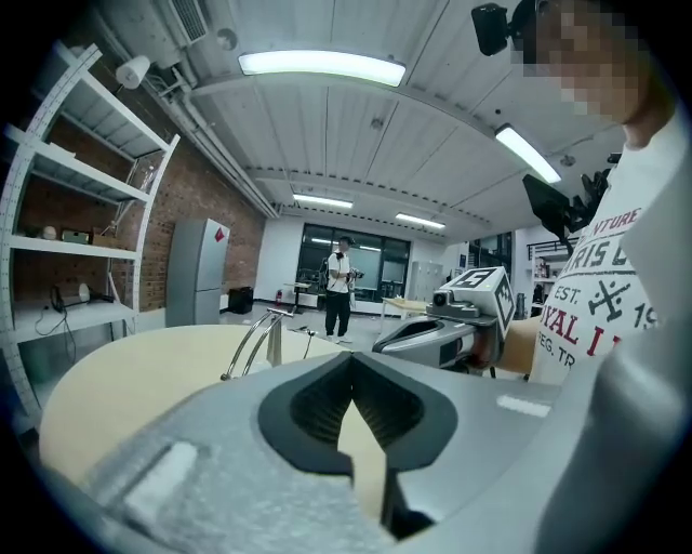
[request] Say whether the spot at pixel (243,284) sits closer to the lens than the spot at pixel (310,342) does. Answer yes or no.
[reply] no
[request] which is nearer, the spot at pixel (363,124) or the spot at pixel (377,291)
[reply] the spot at pixel (363,124)
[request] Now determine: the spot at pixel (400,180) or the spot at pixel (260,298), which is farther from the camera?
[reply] the spot at pixel (260,298)
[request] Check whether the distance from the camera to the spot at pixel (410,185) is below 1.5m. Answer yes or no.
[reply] no
